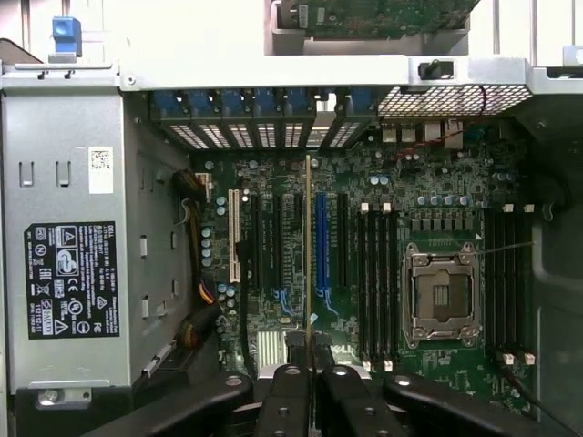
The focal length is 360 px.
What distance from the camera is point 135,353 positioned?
20.5 cm

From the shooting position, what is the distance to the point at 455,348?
1.143ft

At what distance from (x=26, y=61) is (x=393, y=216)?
0.979 ft

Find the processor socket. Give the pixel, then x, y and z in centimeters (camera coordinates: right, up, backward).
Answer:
(441,295), at (14.6, -7.0, -34.6)

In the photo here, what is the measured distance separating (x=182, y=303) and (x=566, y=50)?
12.73 inches

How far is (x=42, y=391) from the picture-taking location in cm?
19.7

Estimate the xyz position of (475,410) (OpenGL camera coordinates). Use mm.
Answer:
(43, -44, -82)

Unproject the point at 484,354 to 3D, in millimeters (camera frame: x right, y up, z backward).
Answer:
(190, -129, -349)

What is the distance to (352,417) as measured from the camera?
7.8 cm

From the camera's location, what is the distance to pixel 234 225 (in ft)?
1.086

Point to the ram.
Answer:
[308,255]

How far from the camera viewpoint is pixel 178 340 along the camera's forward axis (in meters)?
0.275

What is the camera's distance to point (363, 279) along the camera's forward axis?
0.344 m

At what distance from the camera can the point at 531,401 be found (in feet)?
1.025

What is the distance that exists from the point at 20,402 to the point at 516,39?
508mm

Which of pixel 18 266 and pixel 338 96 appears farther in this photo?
pixel 338 96

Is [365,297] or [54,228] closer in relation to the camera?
[54,228]

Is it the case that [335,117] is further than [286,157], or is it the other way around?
[286,157]

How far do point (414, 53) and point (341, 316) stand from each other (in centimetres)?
27.4
